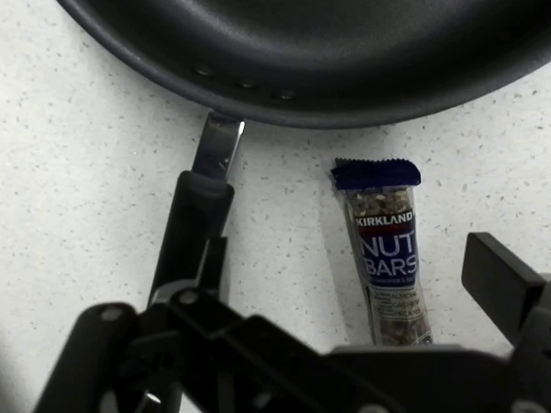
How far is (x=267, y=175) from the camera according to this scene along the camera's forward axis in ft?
0.856

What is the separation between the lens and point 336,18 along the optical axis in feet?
0.696

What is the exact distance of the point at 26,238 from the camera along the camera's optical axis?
313mm

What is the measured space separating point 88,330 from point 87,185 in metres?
0.208

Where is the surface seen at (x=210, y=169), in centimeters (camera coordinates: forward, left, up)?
(19.5, 2.9, 1.7)

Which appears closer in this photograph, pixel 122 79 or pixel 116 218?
pixel 122 79

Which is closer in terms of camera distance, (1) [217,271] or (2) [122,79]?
(1) [217,271]

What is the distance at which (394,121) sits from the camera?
0.576 feet

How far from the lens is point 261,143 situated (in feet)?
0.832

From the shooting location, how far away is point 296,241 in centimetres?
27.6

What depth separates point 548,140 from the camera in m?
0.226

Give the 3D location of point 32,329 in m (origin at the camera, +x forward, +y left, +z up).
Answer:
(0.351, 0.198, -0.100)

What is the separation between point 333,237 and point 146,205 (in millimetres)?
123

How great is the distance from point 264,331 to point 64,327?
1.013ft

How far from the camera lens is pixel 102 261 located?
1.017ft

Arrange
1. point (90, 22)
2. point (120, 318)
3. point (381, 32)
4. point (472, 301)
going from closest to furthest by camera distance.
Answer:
point (120, 318)
point (90, 22)
point (381, 32)
point (472, 301)

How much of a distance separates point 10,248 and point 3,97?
0.375ft

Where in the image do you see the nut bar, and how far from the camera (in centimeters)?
(389, 251), 24.2 centimeters
